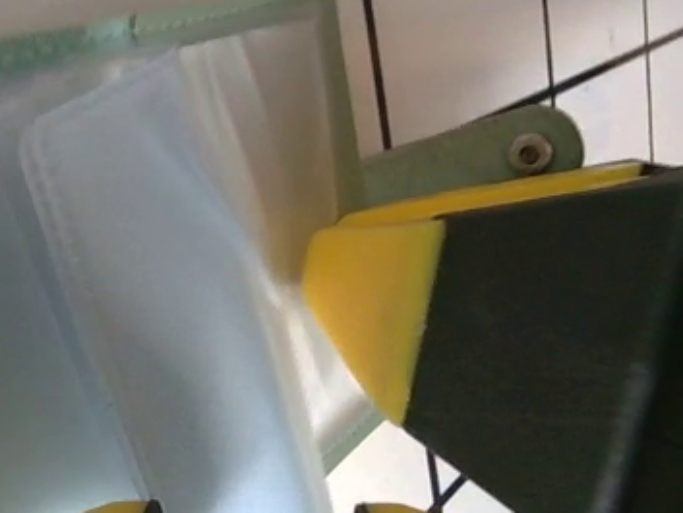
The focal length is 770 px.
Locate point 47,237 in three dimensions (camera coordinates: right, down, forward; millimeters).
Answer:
(-46, -3, 116)

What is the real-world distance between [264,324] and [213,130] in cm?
4.0

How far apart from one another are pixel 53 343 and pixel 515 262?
0.073 metres

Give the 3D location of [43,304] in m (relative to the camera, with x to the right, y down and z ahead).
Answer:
(-0.047, 0.008, 0.116)

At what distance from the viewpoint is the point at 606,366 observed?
11.5 centimetres

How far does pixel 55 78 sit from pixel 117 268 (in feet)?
0.106

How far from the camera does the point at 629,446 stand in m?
0.117

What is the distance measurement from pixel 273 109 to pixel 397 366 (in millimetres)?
63

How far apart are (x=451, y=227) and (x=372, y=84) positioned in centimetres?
7.5

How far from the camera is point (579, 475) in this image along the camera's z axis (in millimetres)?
119

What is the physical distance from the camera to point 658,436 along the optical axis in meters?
0.118

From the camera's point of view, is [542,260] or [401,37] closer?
[542,260]

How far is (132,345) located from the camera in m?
0.128

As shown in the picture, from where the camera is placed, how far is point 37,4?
114 mm

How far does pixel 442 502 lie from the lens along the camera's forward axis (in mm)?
226

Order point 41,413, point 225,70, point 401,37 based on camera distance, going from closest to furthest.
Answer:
point 41,413 → point 225,70 → point 401,37

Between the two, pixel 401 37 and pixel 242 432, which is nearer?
pixel 242 432

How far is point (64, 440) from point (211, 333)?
3.4 cm

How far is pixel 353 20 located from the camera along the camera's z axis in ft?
0.585

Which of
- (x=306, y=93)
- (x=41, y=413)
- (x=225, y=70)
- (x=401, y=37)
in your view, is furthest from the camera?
(x=401, y=37)

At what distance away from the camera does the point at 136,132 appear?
129mm

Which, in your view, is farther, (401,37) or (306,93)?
(401,37)

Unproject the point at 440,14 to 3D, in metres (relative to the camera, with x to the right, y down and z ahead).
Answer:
(0.026, -0.064, 0.208)
